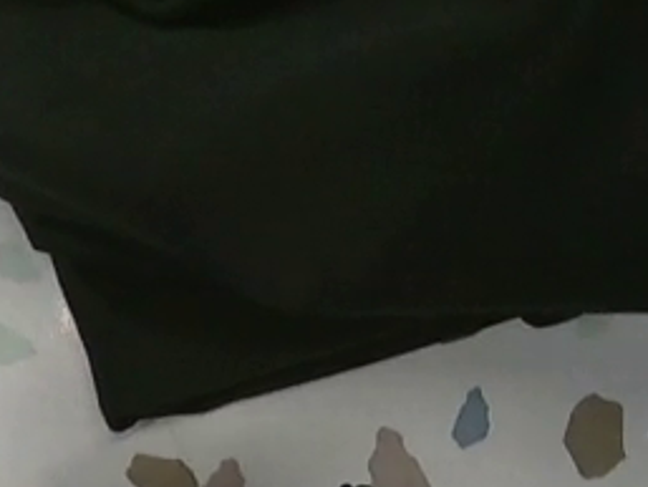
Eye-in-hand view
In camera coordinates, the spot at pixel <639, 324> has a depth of 0.20 meters.
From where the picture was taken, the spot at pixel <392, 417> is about 0.19 meters away.
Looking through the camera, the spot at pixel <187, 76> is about 0.16 meters away.
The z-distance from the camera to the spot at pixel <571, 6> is 0.13 meters.
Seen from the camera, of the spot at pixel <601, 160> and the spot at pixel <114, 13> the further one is the spot at pixel <114, 13>.
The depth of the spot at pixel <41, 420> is 0.18 meters.
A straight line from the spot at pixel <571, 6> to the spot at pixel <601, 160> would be 0.02 meters long.
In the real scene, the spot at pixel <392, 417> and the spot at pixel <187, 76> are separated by 0.08 meters, point to point.
